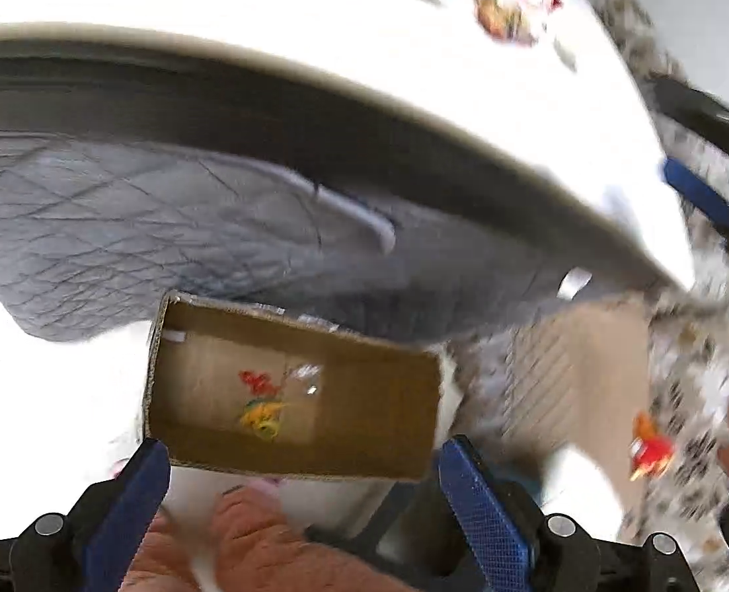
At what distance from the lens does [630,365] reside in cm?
101.2

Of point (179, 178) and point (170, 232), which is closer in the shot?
point (179, 178)

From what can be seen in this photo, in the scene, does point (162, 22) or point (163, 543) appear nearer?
point (162, 22)

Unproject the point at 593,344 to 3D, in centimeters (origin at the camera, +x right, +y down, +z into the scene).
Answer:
(57.3, 10.3, 89.0)

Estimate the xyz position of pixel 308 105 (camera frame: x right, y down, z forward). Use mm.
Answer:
(-19, -75, 146)

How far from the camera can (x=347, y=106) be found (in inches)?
5.78

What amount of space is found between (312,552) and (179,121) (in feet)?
1.702

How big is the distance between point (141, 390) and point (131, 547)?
0.741m

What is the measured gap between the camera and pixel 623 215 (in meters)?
0.254

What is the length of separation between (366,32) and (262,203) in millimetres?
136

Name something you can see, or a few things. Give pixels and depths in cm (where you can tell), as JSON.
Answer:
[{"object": "blue stool", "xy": [409, 531], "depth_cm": 75.9}, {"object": "open cardboard box", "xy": [369, 446], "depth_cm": 67.0}, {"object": "yellow toy", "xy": [262, 421], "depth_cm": 78.4}, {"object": "grey quilted cover", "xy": [146, 220], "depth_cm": 26.2}, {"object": "clear cup", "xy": [304, 376]}]

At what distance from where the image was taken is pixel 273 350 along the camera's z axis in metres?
0.818

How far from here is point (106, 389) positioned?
651 mm

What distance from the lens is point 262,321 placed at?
0.494 metres

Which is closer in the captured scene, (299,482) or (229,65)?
(229,65)

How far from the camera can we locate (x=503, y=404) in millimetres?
935

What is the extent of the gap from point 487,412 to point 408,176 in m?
0.886

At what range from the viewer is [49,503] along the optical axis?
529mm
